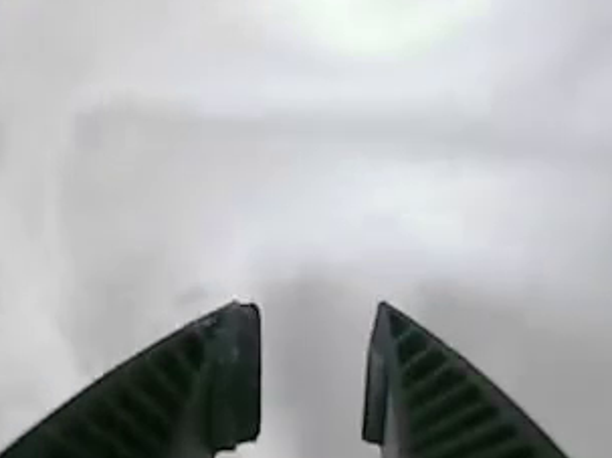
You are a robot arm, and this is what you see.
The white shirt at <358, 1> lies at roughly 14.1 cm from the camera.
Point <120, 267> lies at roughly 15.3 cm from the camera.
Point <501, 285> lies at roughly 15.9 cm from the camera.
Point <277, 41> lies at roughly 14.2 cm from the camera.
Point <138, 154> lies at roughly 14.6 cm from the camera.
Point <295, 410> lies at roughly 16.4 cm from the camera.
